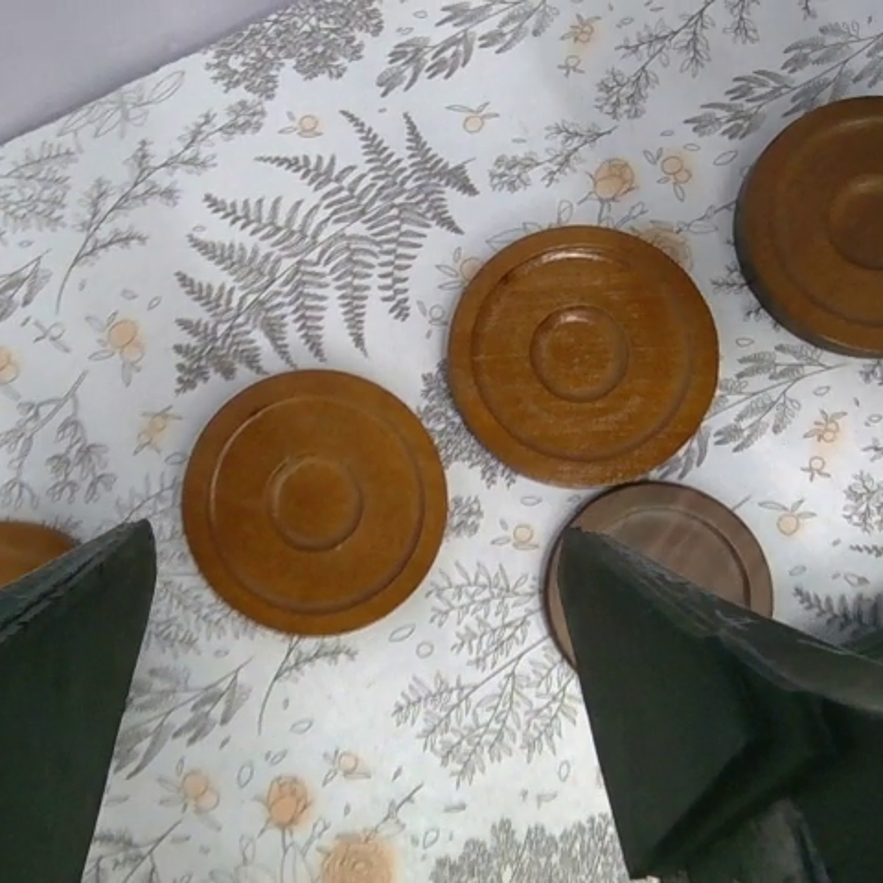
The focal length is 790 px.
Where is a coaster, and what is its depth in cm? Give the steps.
Location: (315, 492)
Opposite edges: (314, 370), (314, 633)
Span in the image = 633 − 370 = 263 px
Physical span ≈ 10.7 cm
Distance from the camera = focal length × physical span ÷ span in the image = 790 × 10.7 ÷ 263 = 32.1 cm
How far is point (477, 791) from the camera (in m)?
0.32
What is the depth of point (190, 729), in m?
0.33
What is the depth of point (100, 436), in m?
0.34
